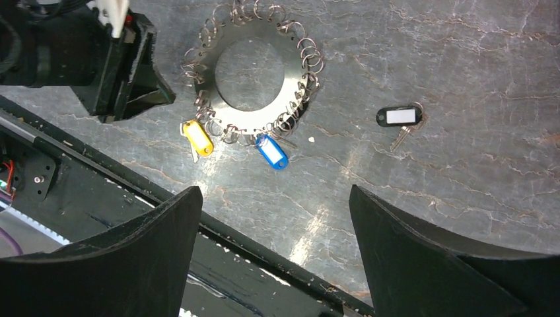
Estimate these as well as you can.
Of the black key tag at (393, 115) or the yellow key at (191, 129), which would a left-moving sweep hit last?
the yellow key

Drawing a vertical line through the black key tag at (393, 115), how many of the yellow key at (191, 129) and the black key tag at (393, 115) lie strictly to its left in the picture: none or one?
one

